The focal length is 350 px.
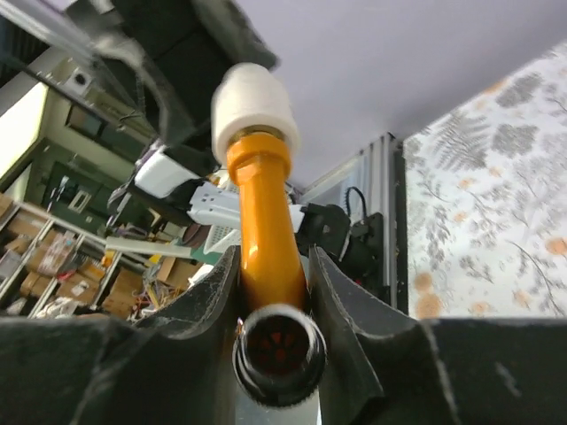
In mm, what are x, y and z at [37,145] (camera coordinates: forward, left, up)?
(4251, 3026, 843)

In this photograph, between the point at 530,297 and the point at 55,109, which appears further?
the point at 55,109

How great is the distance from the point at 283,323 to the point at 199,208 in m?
0.493

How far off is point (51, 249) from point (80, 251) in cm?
30.4

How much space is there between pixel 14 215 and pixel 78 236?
737 mm

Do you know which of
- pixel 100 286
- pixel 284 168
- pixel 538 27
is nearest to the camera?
pixel 284 168

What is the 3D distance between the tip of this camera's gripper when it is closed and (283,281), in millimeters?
40

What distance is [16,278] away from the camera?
3860 millimetres

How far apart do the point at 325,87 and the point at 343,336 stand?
2.253 feet

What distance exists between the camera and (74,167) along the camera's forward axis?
4.456 meters

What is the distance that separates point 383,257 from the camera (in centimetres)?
56.7

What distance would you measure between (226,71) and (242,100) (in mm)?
84

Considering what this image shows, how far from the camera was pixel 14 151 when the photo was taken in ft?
13.411

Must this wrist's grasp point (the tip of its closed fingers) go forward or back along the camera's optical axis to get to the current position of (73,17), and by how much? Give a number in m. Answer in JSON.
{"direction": "forward", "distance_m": 0.053}

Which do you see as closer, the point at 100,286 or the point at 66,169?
the point at 100,286

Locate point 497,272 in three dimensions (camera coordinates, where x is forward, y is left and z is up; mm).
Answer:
(405, -254, -69)

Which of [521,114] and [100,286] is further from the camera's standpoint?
[100,286]

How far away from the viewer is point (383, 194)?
652 mm

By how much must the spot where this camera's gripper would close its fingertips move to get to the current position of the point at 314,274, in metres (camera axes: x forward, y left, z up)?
(-0.037, -0.012, -0.002)

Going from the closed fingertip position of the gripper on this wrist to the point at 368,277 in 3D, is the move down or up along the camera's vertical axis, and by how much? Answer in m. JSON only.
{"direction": "down", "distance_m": 0.085}

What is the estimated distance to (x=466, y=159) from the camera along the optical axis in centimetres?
52.9

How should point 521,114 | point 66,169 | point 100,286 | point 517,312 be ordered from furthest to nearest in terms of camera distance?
point 66,169 > point 100,286 > point 521,114 > point 517,312

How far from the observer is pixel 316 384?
0.089 metres

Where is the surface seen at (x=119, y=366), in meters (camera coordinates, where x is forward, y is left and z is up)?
(0.034, 0.016, -0.015)

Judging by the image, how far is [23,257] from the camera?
3982 mm

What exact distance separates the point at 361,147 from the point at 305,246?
14.69 inches

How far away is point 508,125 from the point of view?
49.6cm
